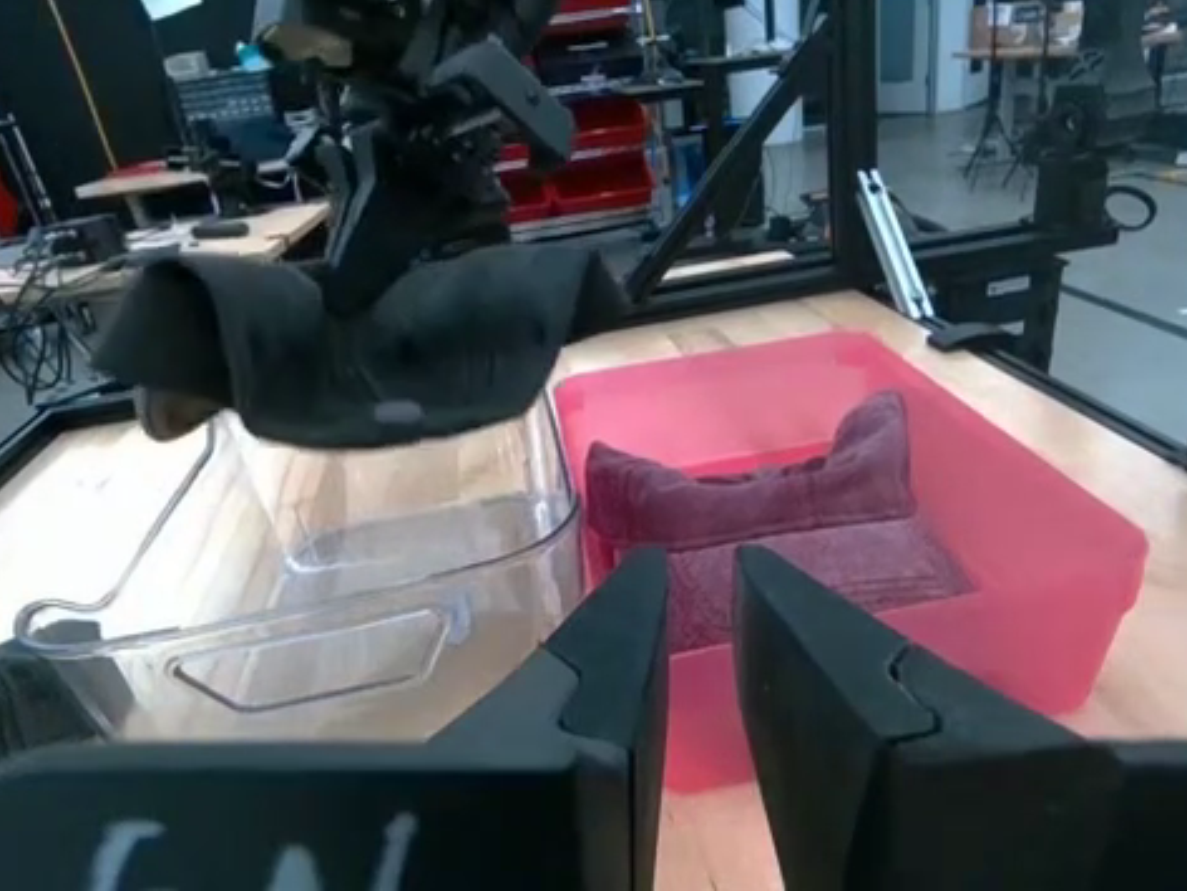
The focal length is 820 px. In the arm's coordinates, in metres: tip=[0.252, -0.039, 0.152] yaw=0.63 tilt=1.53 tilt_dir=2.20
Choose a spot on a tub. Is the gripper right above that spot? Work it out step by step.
Tub: at (320, 554)
Where the gripper would land: below the image
Offset right in the image ≈ -0.206 m
Offset up in the image ≈ 0.315 m
Image right, in the arm's axes = (cos(yaw), sin(yaw)) = (cos(0.63), sin(0.63)) = (0.808, 0.589)
Image up, in the arm's axes = (-sin(yaw), cos(yaw)) = (-0.589, 0.808)
Move = offset right × image right + offset up × image up = -0.206 × (0.808, 0.589) + 0.315 × (-0.589, 0.808) = (-0.352, 0.133) m
Target = tip + move = (0.252, -0.039) + (-0.352, 0.133) = (-0.100, 0.094) m
Length of the move = √((-0.352)² + 0.133²) = 0.376 m
Lined up (within 0.02 m)? 0.376 ≥ 0.02, so no
